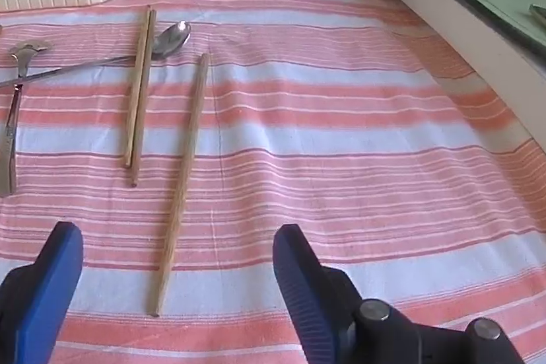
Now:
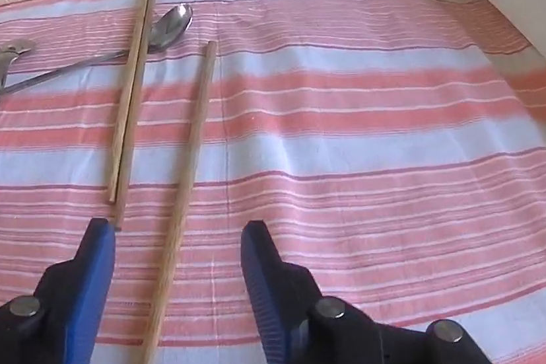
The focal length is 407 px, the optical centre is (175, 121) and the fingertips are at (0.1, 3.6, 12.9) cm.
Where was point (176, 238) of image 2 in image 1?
[182, 194]
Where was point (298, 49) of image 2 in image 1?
[277, 65]
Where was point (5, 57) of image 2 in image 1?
[25, 52]
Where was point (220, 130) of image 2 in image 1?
[214, 119]
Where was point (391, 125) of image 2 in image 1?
[350, 123]
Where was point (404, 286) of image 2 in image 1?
[362, 234]
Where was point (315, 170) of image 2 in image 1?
[290, 150]
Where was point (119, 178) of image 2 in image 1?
[133, 149]
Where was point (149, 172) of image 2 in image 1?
[157, 146]
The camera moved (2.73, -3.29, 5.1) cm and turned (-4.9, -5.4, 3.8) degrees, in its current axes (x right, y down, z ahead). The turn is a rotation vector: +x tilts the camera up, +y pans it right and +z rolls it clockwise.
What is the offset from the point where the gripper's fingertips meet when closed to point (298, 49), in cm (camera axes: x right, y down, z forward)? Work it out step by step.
Match in image 1: (277, 65)
Lens distortion: small
Corrected for the turn = (277, 65) rotated by (4.9, 5.4, -3.8) degrees = (316, 19)
Shift in y = 19 - 49 = -30 px
Pixels from centre = 19 - 121 = -102 px
Depth = (focal length * move down - pixels from centre * move ahead) / shift = (407 * (-3.29) - (-102) * 5.1) / (-30) = (-1339.03 - (-520.2)) / (-30) = -818.83 / (-30) = 27.3 cm
Right of the camera ≈ 8.6 cm
Down from the camera ≈ -5.0 cm
Offset = (right, down, depth) - fingertips = (8.6, -5.0, 27.3) - (0.1, 3.6, 12.9) = (8.5, -8.6, 14.4) cm
If I closed now, would that point be between the fingertips? no
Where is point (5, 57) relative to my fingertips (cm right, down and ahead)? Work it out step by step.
Match in image 1: (25, 52)
Lens distortion: large, but it has little effect on this depth
Corrected for the turn = (25, 52) rotated by (4.9, 5.4, -3.8) degrees = (60, 27)
Shift in x = 60 - 5 = 55 px
Pixels from centre = 60 - 175 = -115 px
Depth = (focal length * move right - pixels from centre * move ahead) / shift = (407 * 2.73 - (-115) * 5.1) / 55 = (1111.11 - (-586.5)) / 55 = 1697.61 / 55 = 30.9 cm
Right of the camera ≈ -13.9 cm
Down from the camera ≈ -5.2 cm
Offset = (right, down, depth) - fingertips = (-13.9, -5.2, 30.9) - (0.1, 3.6, 12.9) = (-14.0, -8.8, 18.0) cm
If I closed now, would that point be between the fingertips? no
